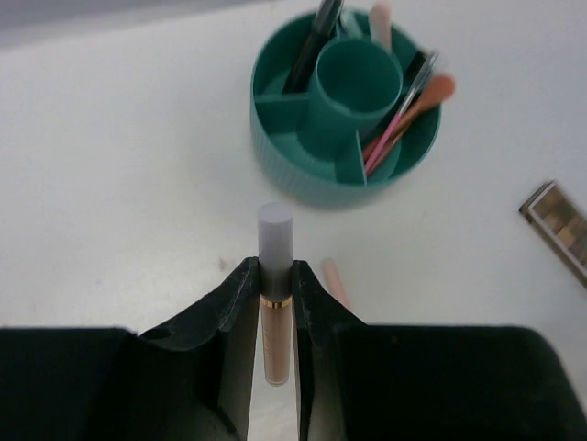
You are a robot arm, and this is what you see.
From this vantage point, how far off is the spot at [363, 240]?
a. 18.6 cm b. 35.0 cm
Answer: b.
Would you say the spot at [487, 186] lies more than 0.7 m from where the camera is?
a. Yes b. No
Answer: b.
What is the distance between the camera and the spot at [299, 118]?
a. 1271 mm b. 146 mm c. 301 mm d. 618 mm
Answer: c.
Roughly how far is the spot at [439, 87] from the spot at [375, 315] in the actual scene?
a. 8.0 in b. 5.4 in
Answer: a.
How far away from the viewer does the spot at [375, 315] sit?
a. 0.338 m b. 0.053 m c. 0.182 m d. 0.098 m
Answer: a.
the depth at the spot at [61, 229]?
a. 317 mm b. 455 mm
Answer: a.
